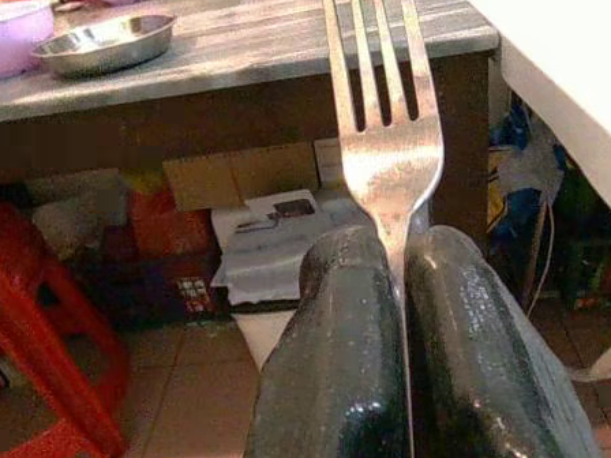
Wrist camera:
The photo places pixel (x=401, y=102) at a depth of 122 mm.
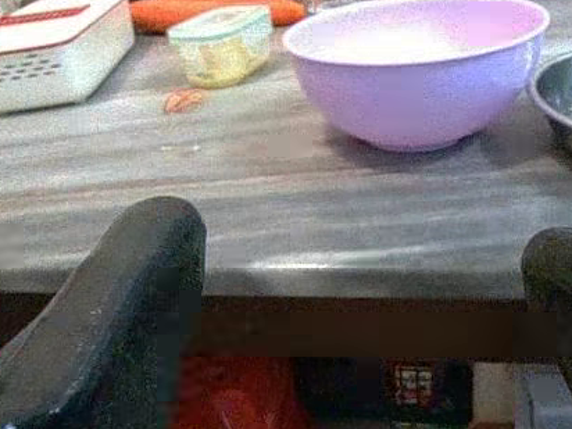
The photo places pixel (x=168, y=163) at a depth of 352 mm.
